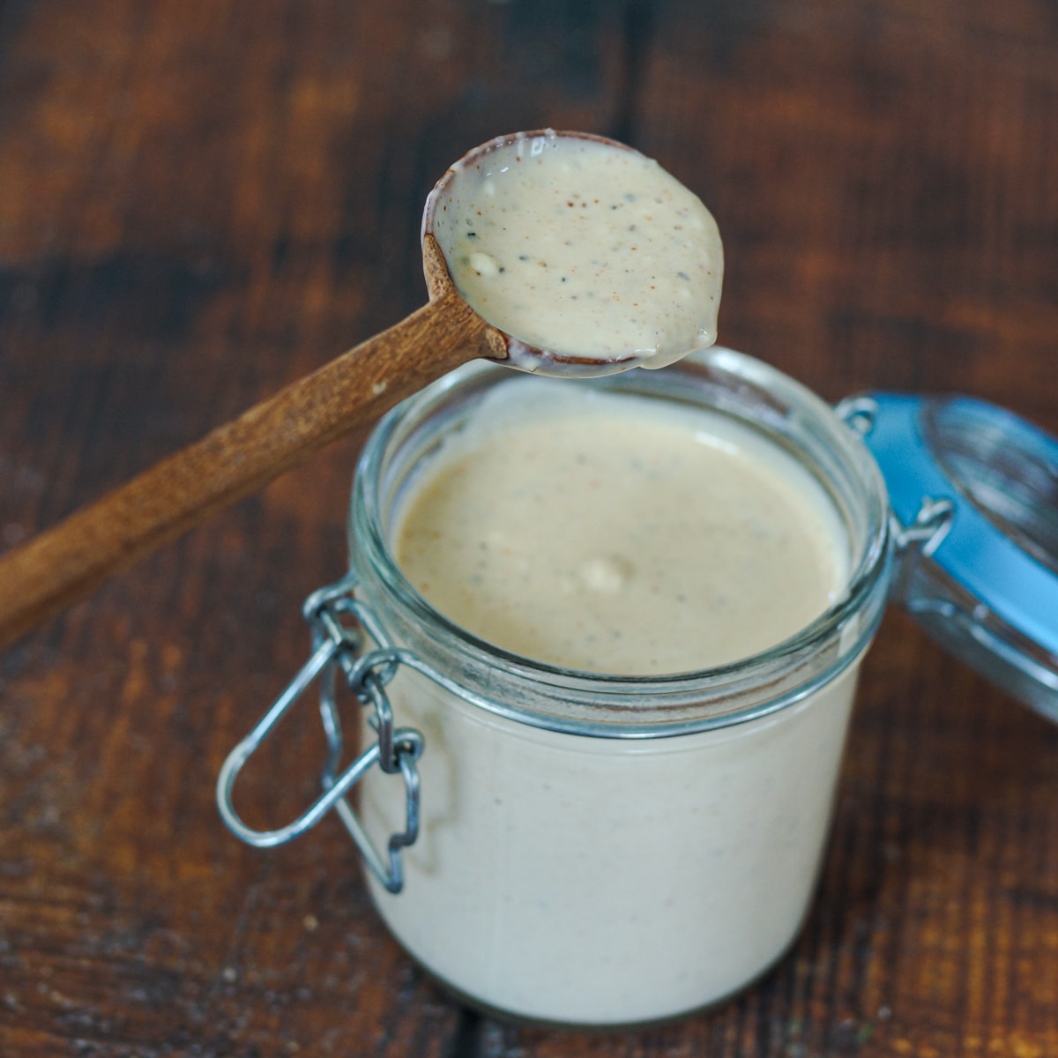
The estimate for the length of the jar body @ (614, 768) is 11.4 cm.
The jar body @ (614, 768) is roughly 7.5 cm across.
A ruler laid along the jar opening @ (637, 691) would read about 8.7 cm.
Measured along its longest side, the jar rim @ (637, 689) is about 8.5 cm.
